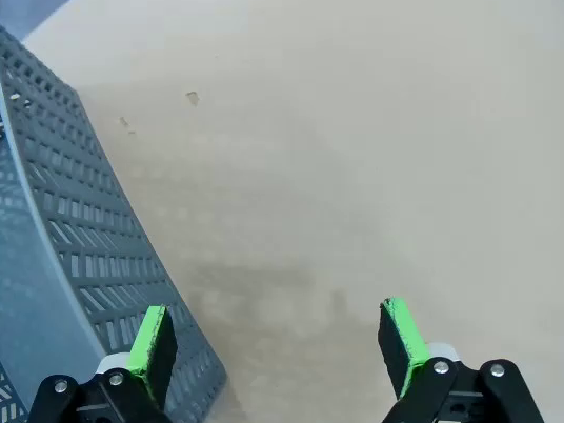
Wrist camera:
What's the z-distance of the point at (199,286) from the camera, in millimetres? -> Approximately 257 millimeters.
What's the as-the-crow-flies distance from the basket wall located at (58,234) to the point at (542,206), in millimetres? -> Approximately 305 millimeters.
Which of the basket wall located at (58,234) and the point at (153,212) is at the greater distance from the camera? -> The point at (153,212).
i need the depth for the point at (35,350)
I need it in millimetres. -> Approximately 261 millimeters.
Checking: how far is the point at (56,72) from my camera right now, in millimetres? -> Approximately 291 millimeters.
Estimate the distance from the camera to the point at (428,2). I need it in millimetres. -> Approximately 262 millimeters.
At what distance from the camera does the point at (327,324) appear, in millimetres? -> Approximately 245 millimeters.
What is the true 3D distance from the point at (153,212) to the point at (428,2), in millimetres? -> Approximately 272 millimeters.
